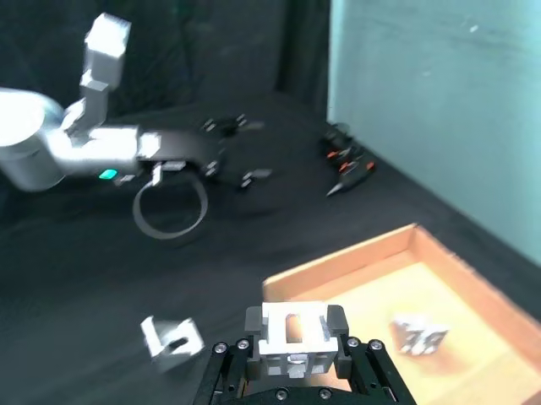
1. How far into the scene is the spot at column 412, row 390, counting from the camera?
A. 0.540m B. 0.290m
B.
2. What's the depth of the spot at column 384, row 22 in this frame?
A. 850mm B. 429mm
A.
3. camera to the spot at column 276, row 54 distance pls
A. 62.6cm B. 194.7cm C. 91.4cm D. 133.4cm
C.
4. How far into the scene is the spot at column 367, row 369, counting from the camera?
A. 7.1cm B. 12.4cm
B.
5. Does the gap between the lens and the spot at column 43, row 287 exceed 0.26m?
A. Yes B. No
A.
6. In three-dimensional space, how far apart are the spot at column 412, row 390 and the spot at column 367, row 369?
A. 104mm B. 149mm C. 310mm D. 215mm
D.
